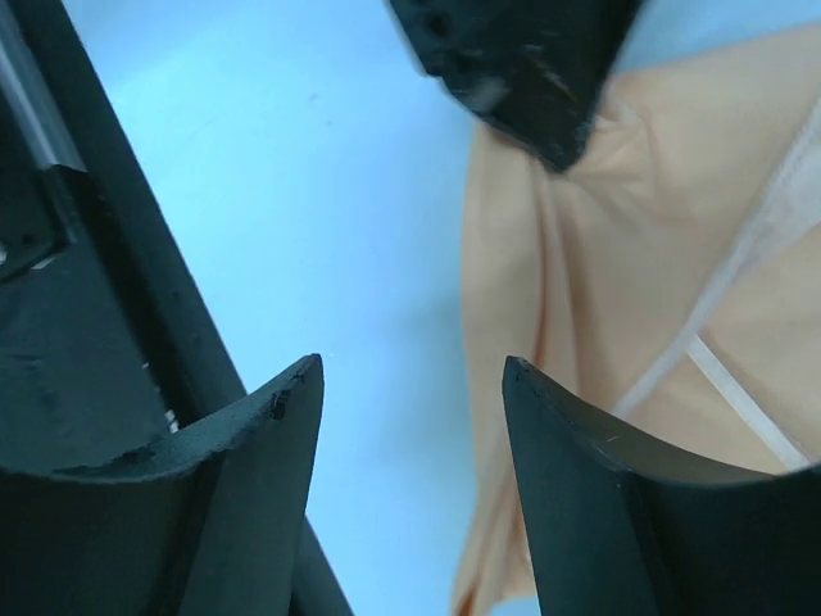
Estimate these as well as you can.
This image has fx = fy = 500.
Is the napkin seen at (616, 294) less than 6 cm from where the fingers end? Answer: no
